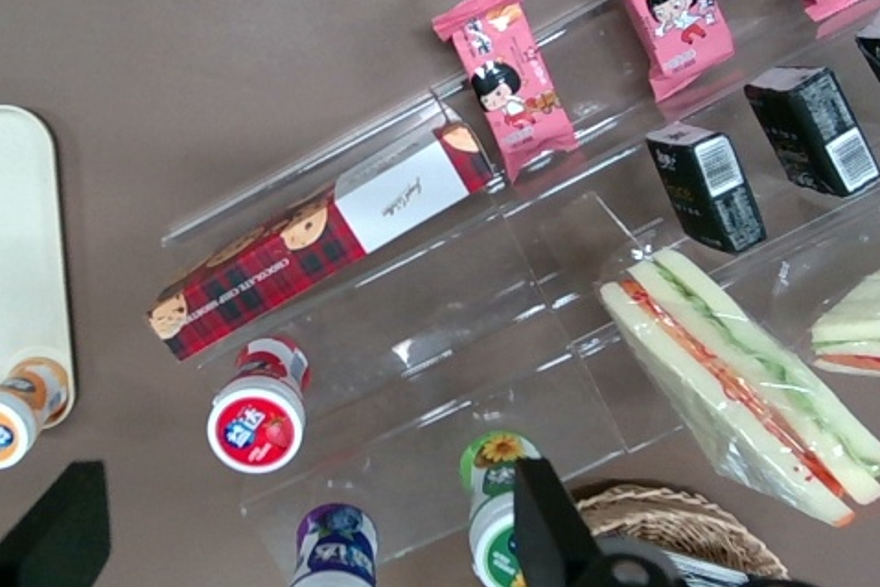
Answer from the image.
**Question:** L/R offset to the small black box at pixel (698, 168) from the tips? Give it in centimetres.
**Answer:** right: 19.7 centimetres

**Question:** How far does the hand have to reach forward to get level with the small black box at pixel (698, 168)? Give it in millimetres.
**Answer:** approx. 249 millimetres

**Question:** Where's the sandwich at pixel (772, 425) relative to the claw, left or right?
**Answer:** right

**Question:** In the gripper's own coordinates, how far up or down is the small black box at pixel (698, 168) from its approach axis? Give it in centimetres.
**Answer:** up: 5.3 centimetres

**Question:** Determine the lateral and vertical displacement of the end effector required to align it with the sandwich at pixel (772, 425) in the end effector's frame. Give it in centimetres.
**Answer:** right: 20.6 centimetres, down: 6.7 centimetres

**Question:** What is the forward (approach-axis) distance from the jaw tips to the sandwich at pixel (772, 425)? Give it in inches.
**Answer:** approx. 6.9 inches

